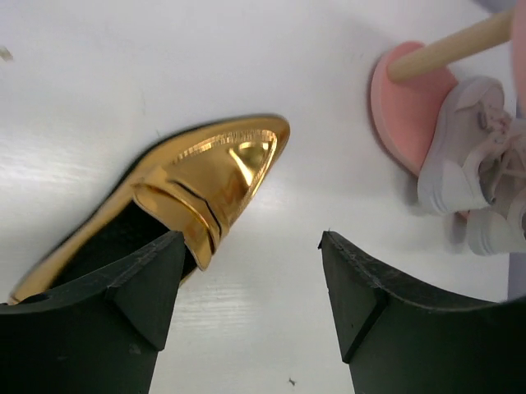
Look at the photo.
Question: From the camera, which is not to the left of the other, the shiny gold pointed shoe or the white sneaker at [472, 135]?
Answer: the white sneaker

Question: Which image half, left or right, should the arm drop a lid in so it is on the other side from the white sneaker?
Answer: left

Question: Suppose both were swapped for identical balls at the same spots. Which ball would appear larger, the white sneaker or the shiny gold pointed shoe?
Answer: the shiny gold pointed shoe

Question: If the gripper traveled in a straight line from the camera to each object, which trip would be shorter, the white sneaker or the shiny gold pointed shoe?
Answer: the shiny gold pointed shoe

